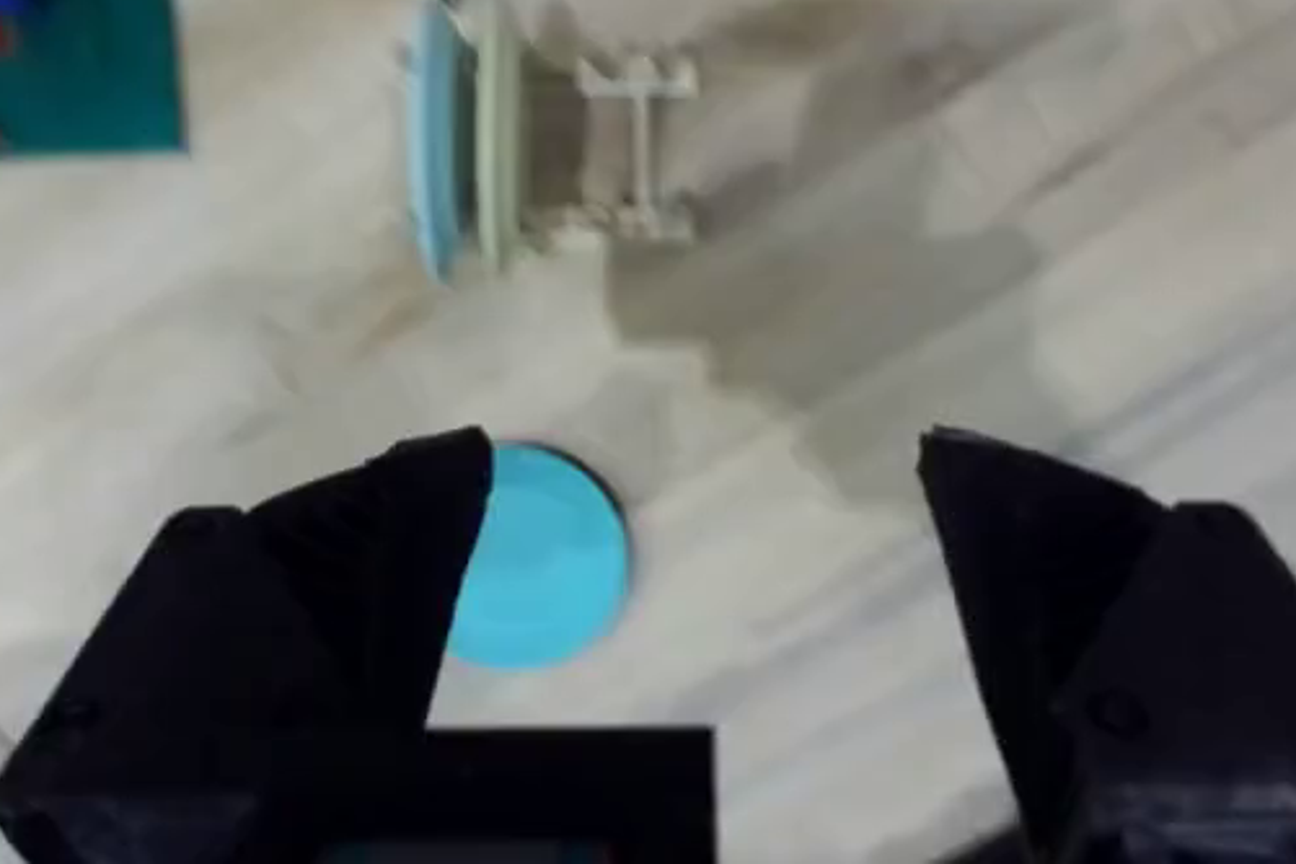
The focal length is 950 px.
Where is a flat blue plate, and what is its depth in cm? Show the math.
Pixel: (536, 554)
Endpoints: (525, 668), (574, 459)
Apparent span = sqrt((574 - 525)^2 + (668 - 459)^2) = 215 px
Physical span ≈ 11.1 cm
Depth = focal length * physical span / apparent span = 950 * 11.1 / 215 = 49.0 cm
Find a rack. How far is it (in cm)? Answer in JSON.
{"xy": [622, 151], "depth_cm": 43.8}
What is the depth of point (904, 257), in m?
0.441
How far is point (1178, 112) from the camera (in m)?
0.426
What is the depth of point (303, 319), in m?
0.458
